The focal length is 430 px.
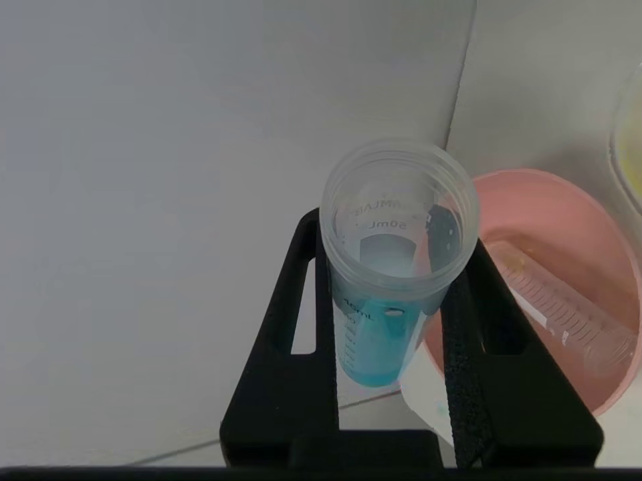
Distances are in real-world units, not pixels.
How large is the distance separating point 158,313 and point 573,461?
268mm

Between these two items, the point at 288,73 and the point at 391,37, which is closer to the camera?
the point at 288,73

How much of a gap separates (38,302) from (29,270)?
0.020 metres

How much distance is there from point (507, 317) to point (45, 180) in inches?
9.53

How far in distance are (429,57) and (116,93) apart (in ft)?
0.757

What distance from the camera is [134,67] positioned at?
0.783ft

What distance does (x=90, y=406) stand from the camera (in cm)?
28.2

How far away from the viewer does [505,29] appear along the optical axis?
1.064 feet

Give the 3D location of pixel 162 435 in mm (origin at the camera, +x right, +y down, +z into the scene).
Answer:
(-113, 140, 316)

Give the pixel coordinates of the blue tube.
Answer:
[382,294]

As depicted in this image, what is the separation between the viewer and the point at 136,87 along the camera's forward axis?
243 mm

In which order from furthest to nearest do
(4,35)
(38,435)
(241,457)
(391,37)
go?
(391,37), (38,435), (4,35), (241,457)

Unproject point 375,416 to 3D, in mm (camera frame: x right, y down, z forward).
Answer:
(56, 179, 436)

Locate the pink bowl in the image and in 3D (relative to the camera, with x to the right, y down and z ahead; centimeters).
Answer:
(562,228), at (16.1, -0.8, 27.7)

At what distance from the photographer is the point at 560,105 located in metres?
0.289

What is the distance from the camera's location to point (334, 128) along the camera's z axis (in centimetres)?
31.2

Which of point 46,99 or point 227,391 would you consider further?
point 227,391

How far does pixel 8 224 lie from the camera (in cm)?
23.3

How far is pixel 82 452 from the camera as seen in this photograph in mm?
288
